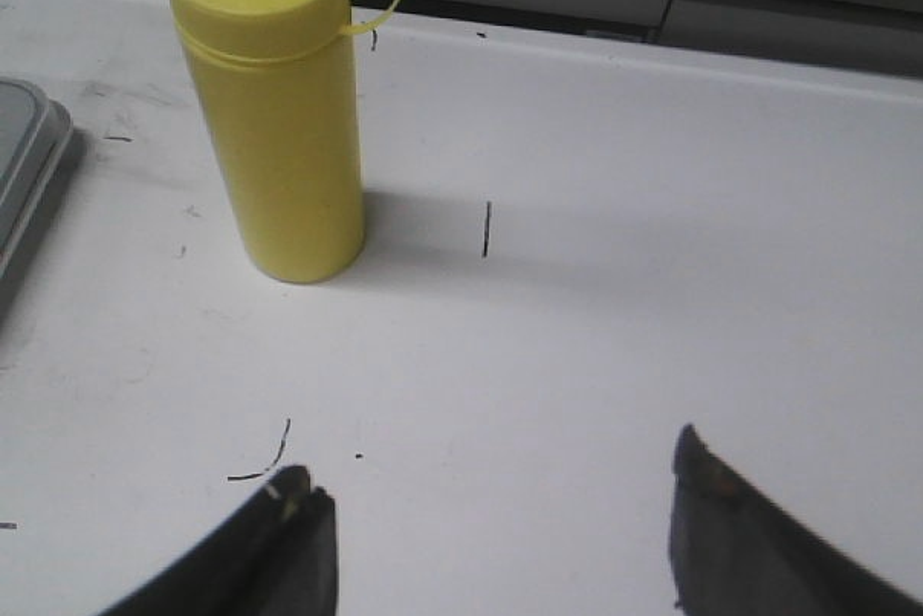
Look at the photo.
The depth of the bottle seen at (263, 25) is 0.250 m.
For pointing at the bottle, the required shift in the wrist image is up.
Measured against the claw, the bottle lies left.
